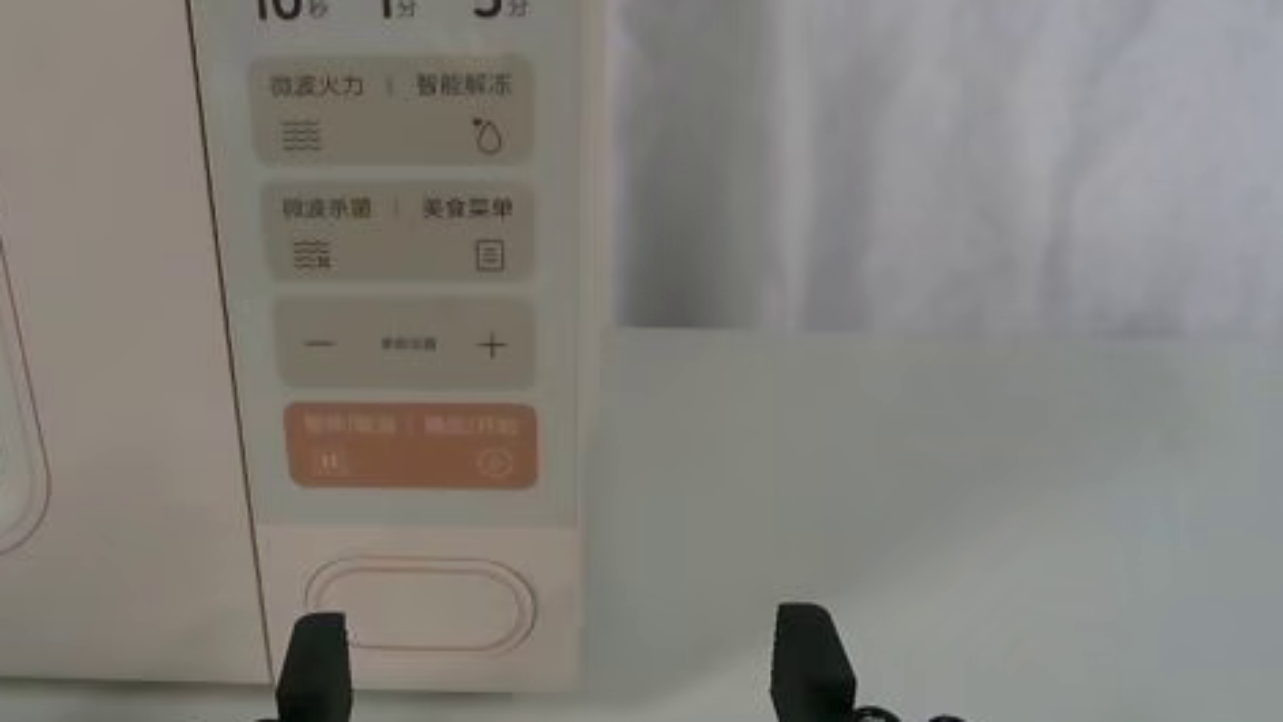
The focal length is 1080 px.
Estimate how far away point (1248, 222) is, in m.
0.56
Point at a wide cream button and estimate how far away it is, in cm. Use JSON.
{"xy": [420, 603], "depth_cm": 26.7}
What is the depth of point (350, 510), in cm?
25.7
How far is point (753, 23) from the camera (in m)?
0.54
